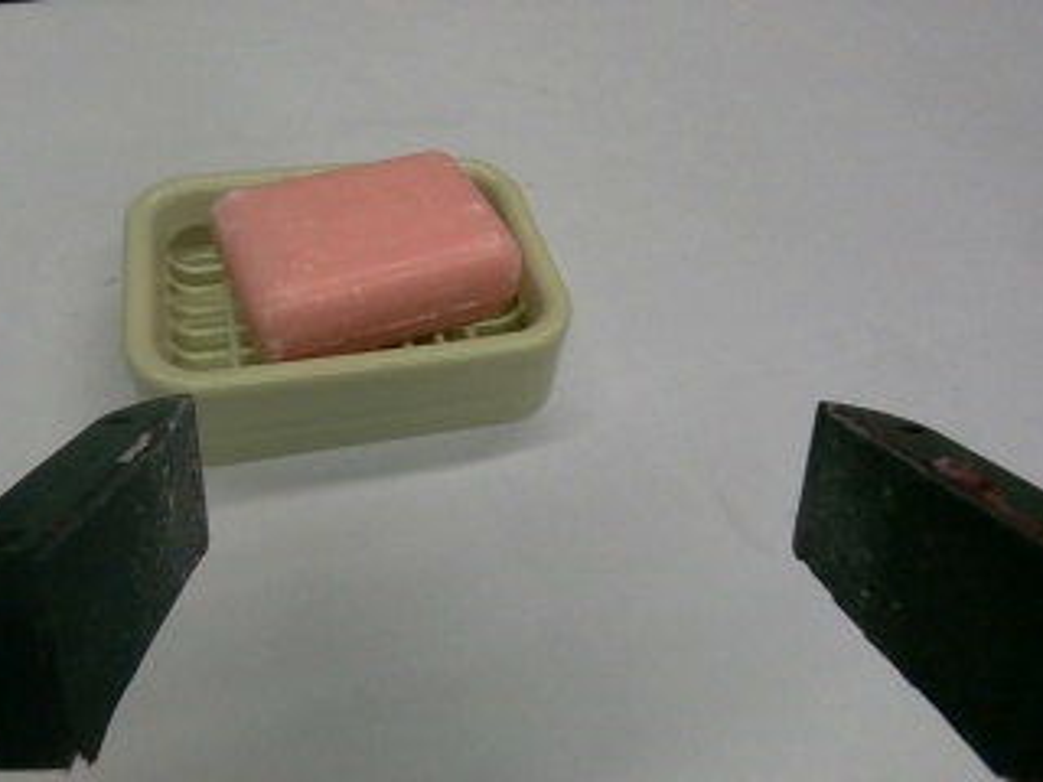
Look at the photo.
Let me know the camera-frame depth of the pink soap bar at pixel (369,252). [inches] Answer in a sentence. In camera coordinates, the pink soap bar at pixel (369,252) has a depth of 7.4 inches.
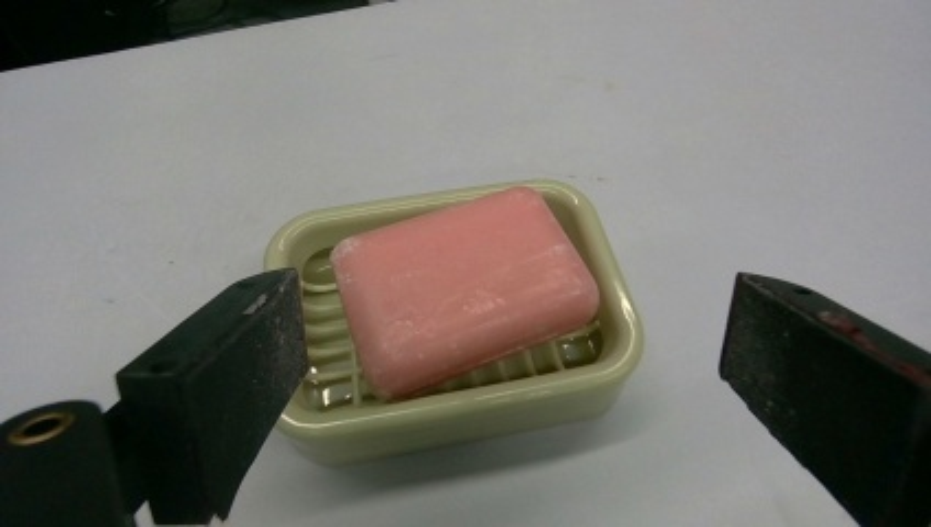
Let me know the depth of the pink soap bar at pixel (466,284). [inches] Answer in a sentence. In camera coordinates, the pink soap bar at pixel (466,284) has a depth of 5.7 inches.
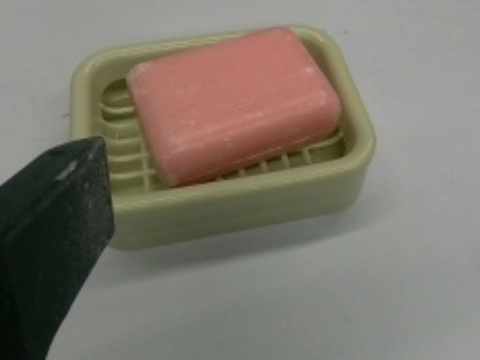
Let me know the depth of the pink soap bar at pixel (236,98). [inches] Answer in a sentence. In camera coordinates, the pink soap bar at pixel (236,98) has a depth of 6.9 inches.
